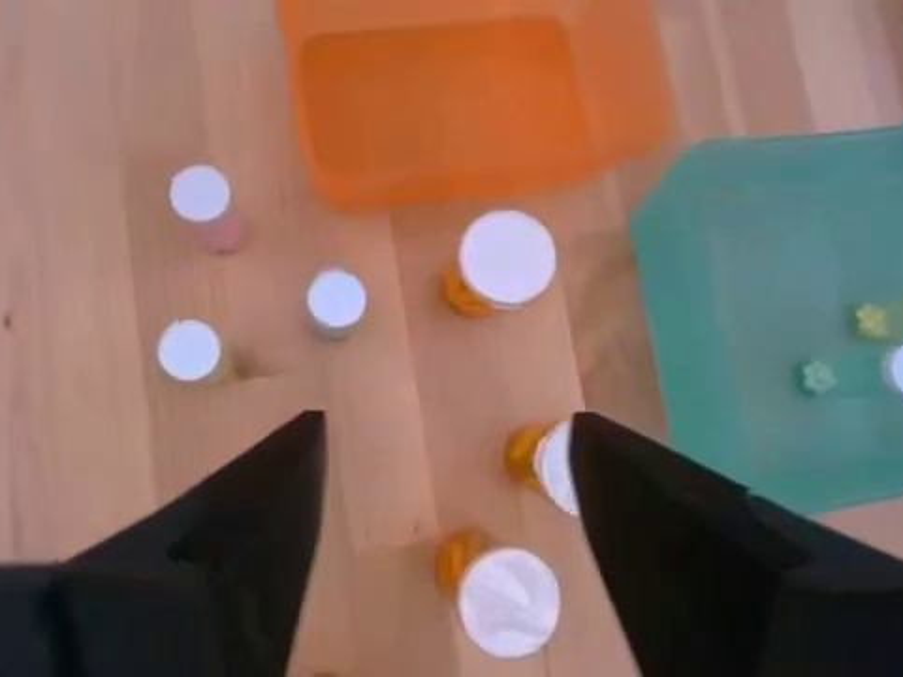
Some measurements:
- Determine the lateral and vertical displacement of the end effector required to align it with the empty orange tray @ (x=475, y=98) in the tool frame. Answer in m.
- The alignment correction needed for the empty orange tray @ (x=475, y=98) in the tool frame is 0.038 m right and 0.063 m up.
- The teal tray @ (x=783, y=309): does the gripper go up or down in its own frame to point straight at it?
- For pointing at the teal tray @ (x=783, y=309), the required vertical shift in the tool frame is down.
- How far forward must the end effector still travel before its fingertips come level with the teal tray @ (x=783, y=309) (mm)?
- 245 mm ahead.
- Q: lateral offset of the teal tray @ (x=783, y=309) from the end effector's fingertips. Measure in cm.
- My estimate is 22.2 cm right.
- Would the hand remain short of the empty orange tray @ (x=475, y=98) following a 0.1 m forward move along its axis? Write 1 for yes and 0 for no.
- 1
